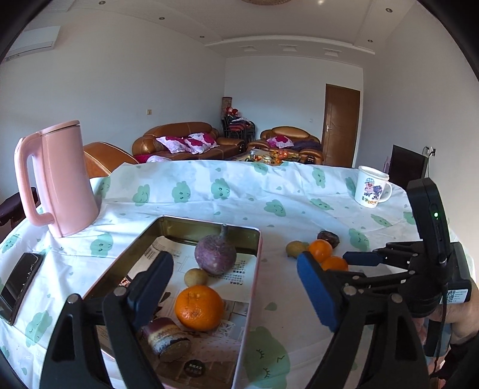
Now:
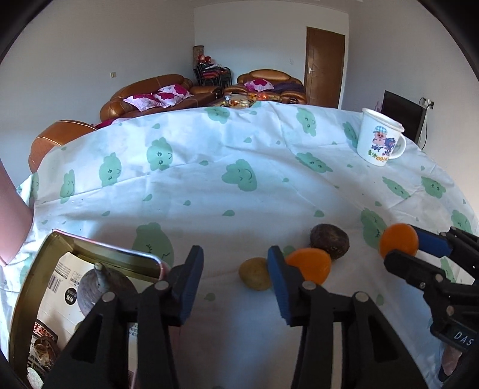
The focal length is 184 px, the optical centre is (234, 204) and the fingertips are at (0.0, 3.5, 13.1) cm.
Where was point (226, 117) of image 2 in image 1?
[266, 171]
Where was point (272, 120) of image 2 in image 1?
[295, 175]
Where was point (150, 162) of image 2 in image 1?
[213, 193]
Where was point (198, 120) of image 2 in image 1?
[247, 170]
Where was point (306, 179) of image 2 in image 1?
[316, 213]
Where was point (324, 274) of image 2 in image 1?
[328, 251]
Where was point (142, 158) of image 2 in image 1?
[207, 189]
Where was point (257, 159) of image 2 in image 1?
[285, 200]
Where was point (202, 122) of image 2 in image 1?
[250, 172]
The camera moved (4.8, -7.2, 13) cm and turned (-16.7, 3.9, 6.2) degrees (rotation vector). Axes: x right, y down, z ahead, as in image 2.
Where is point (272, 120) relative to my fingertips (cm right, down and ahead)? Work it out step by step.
Match in image 1: (295, 175)
Lens distortion: too large to triangulate
Depth by eye ~ 30.3 cm
Right of the camera ~ 7.0 cm
Down from the camera ~ -15.4 cm
Offset = (right, down, depth) - fingertips = (7.0, -15.4, 30.3) - (0.0, 3.5, 13.1) = (7.0, -18.9, 17.2) cm
Is that point where the fingertips would close? no
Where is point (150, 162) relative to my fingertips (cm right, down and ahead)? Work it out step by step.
Match in image 1: (213, 193)
Lens distortion: too large to triangulate
Depth by eye ~ 26.4 cm
Right of the camera ~ -13.3 cm
Down from the camera ~ -6.7 cm
Offset = (right, down, depth) - fingertips = (-13.3, -6.7, 26.4) - (0.0, 3.5, 13.1) = (-13.3, -10.2, 13.3) cm
Is that point where the fingertips would close? no
